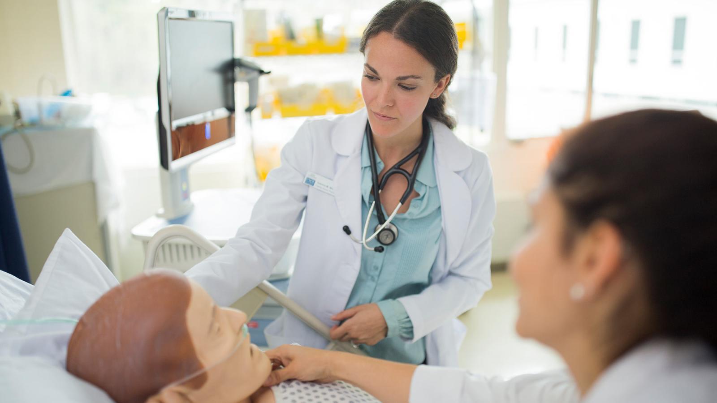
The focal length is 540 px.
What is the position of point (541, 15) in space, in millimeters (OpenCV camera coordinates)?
(1255, -1282, 3709)

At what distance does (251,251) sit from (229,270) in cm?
11

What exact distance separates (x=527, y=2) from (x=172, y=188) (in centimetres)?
271

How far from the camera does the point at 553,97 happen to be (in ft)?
12.7

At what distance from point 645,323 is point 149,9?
3193 mm

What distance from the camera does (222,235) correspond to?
6.18 feet

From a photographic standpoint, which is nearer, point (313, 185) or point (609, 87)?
point (313, 185)

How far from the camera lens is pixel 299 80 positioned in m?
3.21

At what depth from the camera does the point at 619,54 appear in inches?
150

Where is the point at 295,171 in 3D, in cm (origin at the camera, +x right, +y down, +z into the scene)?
(-18, -8, 149)

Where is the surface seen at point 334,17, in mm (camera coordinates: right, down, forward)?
(-141, -1102, 3227)

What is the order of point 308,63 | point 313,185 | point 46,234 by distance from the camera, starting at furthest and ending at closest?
point 308,63 → point 46,234 → point 313,185

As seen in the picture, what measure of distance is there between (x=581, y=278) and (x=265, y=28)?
2691mm

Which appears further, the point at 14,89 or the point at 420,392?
the point at 14,89

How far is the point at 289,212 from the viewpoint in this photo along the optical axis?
1.47 metres

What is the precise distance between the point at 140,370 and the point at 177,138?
121 cm

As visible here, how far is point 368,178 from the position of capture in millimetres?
1497

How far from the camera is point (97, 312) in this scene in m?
0.80

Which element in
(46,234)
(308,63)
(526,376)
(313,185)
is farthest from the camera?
(308,63)

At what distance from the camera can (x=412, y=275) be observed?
1460 millimetres

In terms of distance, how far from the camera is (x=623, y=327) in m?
0.60

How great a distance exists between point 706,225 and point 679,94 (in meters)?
3.93

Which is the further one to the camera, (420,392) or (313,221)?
(313,221)
